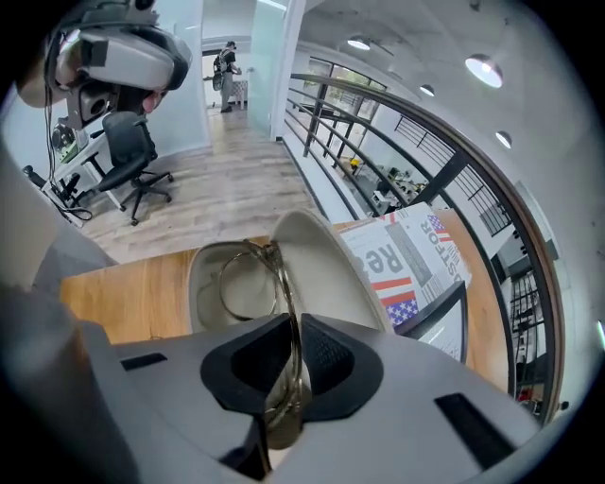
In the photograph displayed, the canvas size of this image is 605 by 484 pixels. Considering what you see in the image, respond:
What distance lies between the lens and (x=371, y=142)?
5529 millimetres

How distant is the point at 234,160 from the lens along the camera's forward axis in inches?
57.93

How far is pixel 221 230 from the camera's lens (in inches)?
40.60

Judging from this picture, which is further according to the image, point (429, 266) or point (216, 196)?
point (216, 196)

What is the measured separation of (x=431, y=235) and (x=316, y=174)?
1.500 meters

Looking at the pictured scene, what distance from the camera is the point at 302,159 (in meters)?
1.599

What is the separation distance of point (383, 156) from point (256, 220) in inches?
329.07

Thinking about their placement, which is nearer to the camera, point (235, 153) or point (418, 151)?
point (235, 153)

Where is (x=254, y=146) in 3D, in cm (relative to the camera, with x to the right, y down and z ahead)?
(-61.2, -131.7, 170.0)

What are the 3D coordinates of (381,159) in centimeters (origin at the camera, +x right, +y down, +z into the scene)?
(441.4, -449.5, 651.1)

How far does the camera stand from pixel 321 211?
126.7 centimetres

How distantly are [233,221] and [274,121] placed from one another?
161.5 centimetres

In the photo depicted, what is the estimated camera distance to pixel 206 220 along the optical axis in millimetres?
1037

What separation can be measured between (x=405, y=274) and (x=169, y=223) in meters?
1.457

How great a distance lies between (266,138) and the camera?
6.121 feet

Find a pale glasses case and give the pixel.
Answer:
(326, 250)

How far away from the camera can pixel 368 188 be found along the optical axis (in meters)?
5.767

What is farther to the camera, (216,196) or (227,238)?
(216,196)
